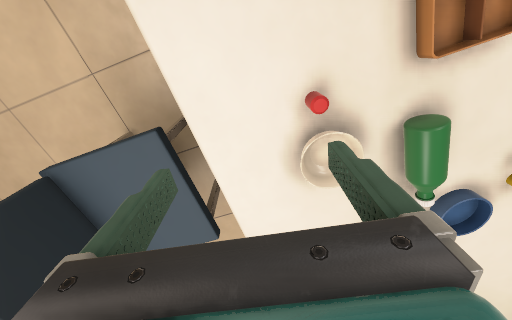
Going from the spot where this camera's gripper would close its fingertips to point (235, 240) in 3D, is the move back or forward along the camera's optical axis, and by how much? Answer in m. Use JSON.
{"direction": "back", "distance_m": 0.088}

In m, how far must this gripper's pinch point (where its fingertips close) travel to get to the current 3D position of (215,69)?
0.235

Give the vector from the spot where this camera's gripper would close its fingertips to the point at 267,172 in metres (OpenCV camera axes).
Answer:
(0.027, 0.019, 0.260)

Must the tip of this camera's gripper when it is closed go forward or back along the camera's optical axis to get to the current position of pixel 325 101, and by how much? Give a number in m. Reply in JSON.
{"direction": "forward", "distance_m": 0.159}

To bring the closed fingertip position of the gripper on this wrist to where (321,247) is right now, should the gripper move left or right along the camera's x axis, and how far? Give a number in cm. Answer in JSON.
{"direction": "right", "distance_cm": 2.2}

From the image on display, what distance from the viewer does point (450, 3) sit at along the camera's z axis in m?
0.293

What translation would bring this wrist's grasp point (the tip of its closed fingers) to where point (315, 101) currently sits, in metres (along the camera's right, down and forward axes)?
(0.091, -0.090, 0.159)

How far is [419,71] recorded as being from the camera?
0.335 m

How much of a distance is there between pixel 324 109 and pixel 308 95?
4.0 cm

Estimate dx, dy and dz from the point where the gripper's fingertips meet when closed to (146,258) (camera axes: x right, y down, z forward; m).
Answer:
(-0.028, 0.024, -0.088)

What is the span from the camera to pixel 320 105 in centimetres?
31.4

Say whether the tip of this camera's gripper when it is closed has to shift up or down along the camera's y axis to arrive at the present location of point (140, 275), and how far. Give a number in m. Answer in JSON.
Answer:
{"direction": "down", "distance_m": 0.026}

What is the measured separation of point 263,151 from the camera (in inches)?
15.46

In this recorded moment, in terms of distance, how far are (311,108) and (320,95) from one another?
0.071 ft

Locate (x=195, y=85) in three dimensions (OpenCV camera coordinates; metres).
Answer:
(-0.096, -0.118, 0.339)

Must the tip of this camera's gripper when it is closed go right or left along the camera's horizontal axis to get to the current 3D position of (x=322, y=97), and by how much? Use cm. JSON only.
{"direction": "right", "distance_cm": 10.1}

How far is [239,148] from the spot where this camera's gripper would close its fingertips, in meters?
0.239

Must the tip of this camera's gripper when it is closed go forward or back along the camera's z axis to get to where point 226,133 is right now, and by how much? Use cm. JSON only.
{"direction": "forward", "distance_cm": 22.4}

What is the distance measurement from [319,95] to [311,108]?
0.069 feet

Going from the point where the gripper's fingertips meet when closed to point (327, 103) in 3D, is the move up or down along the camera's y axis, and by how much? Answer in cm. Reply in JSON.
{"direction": "up", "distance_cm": 8.8}
